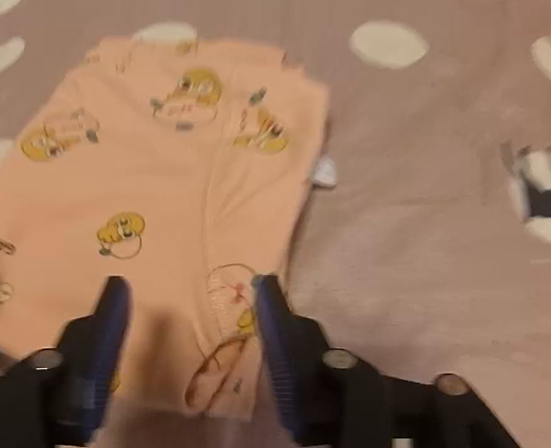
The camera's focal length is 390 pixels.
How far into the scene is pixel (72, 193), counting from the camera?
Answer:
The depth is 0.183 m.
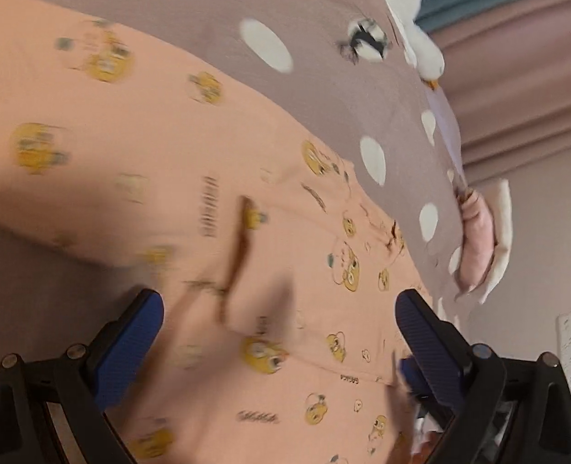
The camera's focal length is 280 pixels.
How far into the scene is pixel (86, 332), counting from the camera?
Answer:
The depth is 0.086 m.
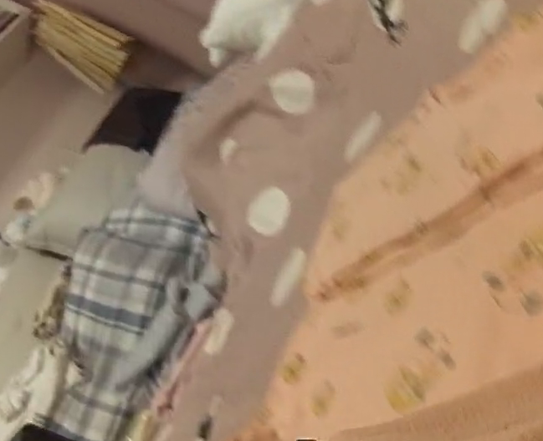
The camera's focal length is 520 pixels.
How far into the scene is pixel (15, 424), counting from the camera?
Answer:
The depth is 0.957 m.
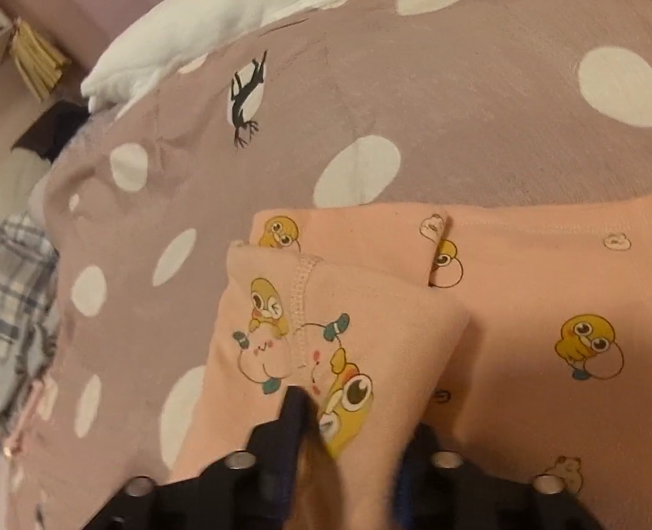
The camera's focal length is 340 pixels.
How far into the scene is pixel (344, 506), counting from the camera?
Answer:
The depth is 0.079 m.
